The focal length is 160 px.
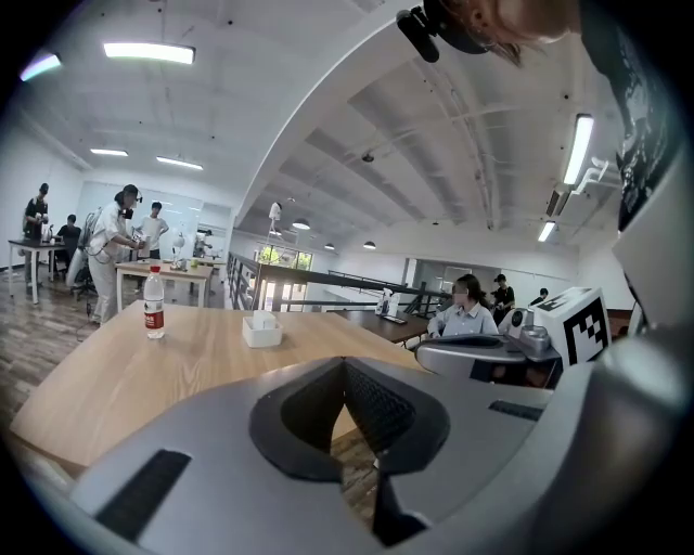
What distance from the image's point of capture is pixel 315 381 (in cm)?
7.4

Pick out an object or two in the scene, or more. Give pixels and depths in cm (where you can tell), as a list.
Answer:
- bottle (155, 305)
- holder (261, 333): 49.6 cm

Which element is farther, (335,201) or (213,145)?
(335,201)

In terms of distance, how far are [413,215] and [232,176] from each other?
228.30 inches

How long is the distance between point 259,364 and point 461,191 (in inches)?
190.36

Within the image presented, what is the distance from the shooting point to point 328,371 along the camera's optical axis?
0.085m

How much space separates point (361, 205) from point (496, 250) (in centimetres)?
450.8

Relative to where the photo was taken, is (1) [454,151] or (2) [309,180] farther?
(2) [309,180]

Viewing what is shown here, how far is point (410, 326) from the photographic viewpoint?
3.939 feet

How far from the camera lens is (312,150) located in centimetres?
297.1

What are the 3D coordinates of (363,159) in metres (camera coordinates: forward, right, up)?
(2.187, 0.305, 1.791)

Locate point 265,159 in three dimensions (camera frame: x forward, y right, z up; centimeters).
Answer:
(150.4, -88.3, 131.4)

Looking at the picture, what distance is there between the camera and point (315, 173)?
12.602 feet

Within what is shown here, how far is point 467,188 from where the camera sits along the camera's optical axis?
3026 millimetres

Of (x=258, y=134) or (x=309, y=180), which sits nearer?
(x=258, y=134)

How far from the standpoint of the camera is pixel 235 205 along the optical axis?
3.993 meters

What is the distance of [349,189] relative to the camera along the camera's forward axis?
4375 mm

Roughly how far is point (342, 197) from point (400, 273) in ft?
11.026
